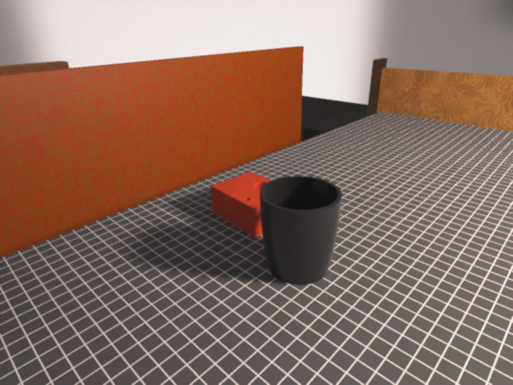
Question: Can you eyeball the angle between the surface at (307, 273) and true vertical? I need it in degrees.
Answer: 8

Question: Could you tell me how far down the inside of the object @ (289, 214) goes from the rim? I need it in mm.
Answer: 99

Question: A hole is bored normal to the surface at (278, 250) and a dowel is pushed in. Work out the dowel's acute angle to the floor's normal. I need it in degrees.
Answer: 85

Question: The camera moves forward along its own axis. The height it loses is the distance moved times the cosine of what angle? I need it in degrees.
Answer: 64

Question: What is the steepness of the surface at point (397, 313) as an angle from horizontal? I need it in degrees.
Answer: 0

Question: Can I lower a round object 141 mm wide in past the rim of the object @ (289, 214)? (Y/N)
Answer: N.

